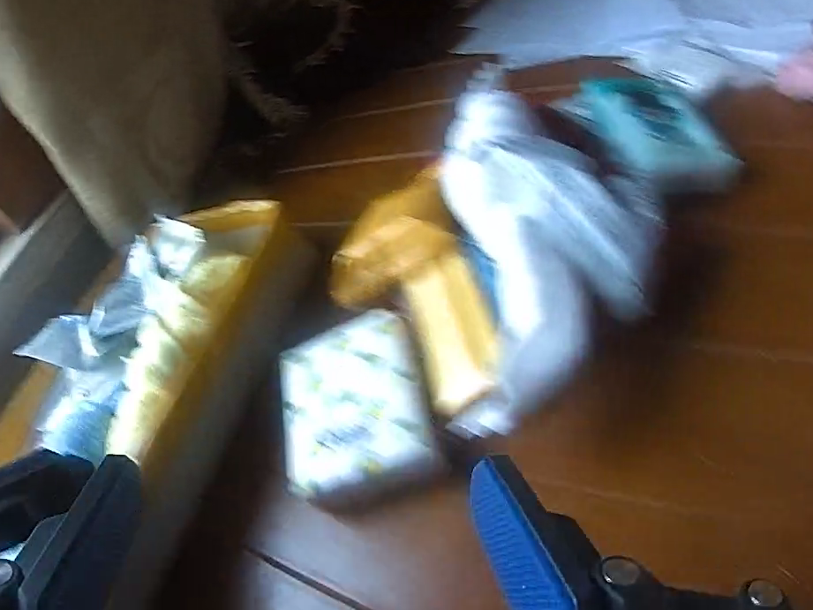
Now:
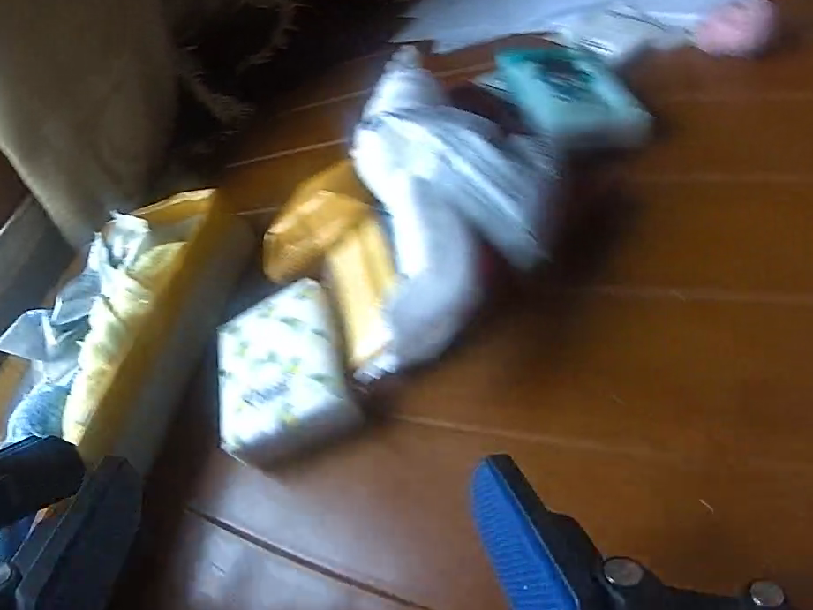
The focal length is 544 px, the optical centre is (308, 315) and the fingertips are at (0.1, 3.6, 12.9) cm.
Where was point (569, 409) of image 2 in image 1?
[661, 469]
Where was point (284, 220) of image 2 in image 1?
[359, 243]
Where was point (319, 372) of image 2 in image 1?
[403, 418]
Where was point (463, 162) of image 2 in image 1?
[572, 205]
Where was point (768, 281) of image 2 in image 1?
out of view
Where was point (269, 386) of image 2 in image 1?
[346, 427]
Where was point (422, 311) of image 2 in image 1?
[535, 367]
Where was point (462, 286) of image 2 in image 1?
[572, 341]
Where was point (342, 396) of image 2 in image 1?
[428, 445]
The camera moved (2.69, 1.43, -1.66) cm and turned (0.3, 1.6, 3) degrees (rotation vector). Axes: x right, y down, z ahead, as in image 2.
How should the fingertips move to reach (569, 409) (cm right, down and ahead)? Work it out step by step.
In image 1: (661, 469)
Lens distortion: too large to triangulate
Depth by eye ≈ 16.9 cm
Right of the camera ≈ 9.0 cm
Down from the camera ≈ 3.2 cm
From the fingertips = (right, down, depth) - fingertips = (9.0, 3.2, 16.9) - (0.1, 3.6, 12.9) = (8.9, -0.4, 4.0) cm
Between the fingers? no
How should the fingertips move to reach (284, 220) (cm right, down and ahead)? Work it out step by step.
In image 1: (359, 243)
Lens distortion: small
Without the rotation = (359, 243) rotated by (-0.3, -1.6, -3) degrees = (340, 244)
Shift in x = 340 - 284 = 56 px
Pixels from centre = 340 - 308 = 32 px
Depth = (focal length × move right - pixels from centre × move ahead) / shift = (544 × 2.69 - 32 × (-1.66)) / 56 = (1463.36 - (-53.12)) / 56 = 1516.48 / 56 = 27.1 cm
Right of the camera = (x - centre x) × depth / focal length = (284 - 308) × 27.1 / 544 = -1.2 cm
Down from the camera = (y - centre y) × depth / focal length = (220 - 315) × 27.1 / 544 = -4.7 cm
From the fingertips = (right, down, depth) - fingertips = (-1.2, -4.7, 27.1) - (0.1, 3.6, 12.9) = (-1.3, -8.3, 14.2) cm
Between the fingers? no
